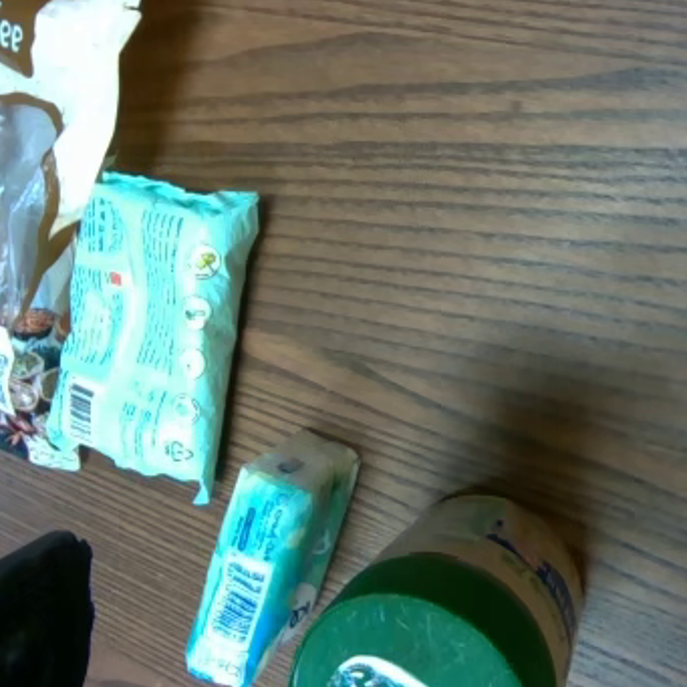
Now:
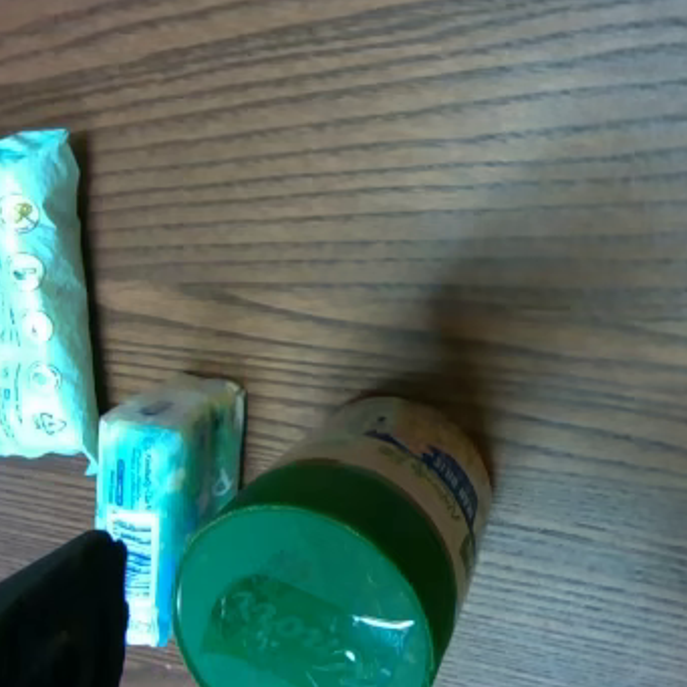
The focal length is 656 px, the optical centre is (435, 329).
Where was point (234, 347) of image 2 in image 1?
[360, 417]
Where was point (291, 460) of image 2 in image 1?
[418, 548]
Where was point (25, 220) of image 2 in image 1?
[207, 268]
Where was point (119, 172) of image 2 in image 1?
[292, 237]
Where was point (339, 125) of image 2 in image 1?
[506, 239]
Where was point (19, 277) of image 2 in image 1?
[189, 316]
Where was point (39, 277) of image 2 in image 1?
[205, 319]
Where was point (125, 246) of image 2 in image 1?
[281, 303]
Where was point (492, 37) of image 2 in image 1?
[667, 191]
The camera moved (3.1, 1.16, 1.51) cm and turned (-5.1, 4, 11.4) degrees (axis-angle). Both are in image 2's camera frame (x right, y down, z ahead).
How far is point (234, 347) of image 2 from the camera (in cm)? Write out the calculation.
Same point in image 1: (360, 417)
Lens distortion: small
Corrected for the turn = (360, 417) rotated by (5.1, -4, -11.4) degrees = (328, 377)
Parallax in x = 328 − 234 = 94 px
Pixels from centre = 328 − 435 = -107 px
Depth = (focal length × move right − pixels from centre × move ahead) / parallax = (656 × 3.1 − (-107) × 1.51) / 94 = (2033.6 − (-161.57)) / 94 = 2195.17 / 94 = 23.4 cm
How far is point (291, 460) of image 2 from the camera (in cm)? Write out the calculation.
Same point in image 1: (418, 548)
Lens distortion: small
Corrected for the turn = (418, 548) rotated by (5.1, -4, -11.4) degrees = (410, 489)
Parallax in x = 410 − 291 = 119 px
Pixels from centre = 410 − 435 = -25 px
Depth = (focal length × move right − pixels from centre × move ahead) / parallax = (656 × 3.1 − (-25) × 1.51) / 119 = (2033.6 − (-37.75)) / 119 = 2071.35 / 119 = 17.4 cm
